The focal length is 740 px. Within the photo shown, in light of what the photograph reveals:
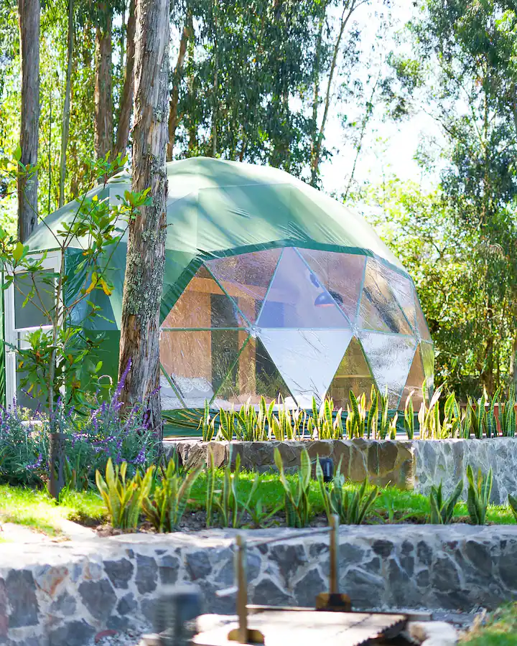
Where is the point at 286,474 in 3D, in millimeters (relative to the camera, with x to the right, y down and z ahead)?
(309, 1687, 8312)

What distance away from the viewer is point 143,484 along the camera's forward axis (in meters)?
4.63

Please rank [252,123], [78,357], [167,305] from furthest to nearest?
[252,123] > [167,305] > [78,357]

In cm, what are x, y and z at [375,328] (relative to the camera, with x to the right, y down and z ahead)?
(174, 8, 1109)

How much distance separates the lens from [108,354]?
995cm

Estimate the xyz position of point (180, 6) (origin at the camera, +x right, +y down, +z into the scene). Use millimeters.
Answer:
(-1834, -7464, 17531)

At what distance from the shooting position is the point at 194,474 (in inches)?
176

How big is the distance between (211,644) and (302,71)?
17.5 meters

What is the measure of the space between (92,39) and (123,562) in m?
18.2

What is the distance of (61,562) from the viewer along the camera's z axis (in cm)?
389

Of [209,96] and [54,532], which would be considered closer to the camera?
[54,532]

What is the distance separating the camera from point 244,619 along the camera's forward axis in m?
2.85

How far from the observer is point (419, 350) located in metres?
12.3

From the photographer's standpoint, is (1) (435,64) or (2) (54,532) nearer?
(2) (54,532)

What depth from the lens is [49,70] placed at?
20078 mm

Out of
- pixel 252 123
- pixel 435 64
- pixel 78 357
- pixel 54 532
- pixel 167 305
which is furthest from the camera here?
pixel 435 64

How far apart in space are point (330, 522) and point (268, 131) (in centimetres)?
1567

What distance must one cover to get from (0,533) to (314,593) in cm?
193

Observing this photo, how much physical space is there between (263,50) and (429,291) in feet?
26.7

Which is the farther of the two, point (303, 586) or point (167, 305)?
point (167, 305)

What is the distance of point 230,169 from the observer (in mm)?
12289

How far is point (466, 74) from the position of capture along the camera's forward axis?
21.6 m

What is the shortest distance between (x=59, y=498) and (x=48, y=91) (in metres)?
17.3
